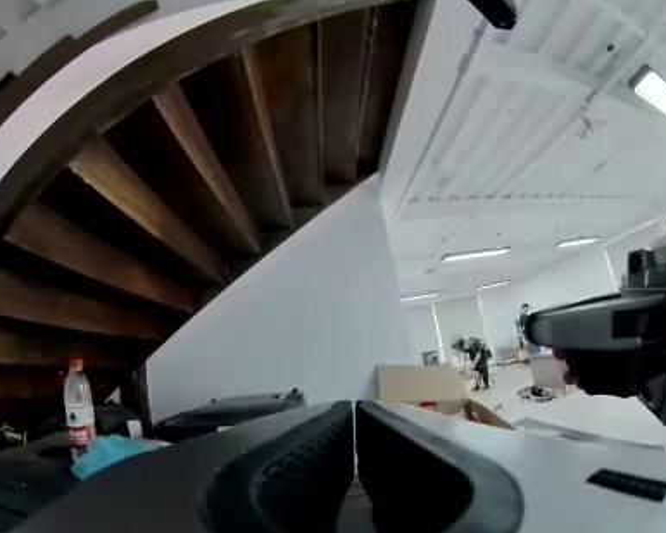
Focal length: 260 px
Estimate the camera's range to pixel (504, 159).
roughly 1.97 metres
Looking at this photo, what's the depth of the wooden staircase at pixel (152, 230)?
roughly 0.88 metres
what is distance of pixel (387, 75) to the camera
roughly 1.16 metres
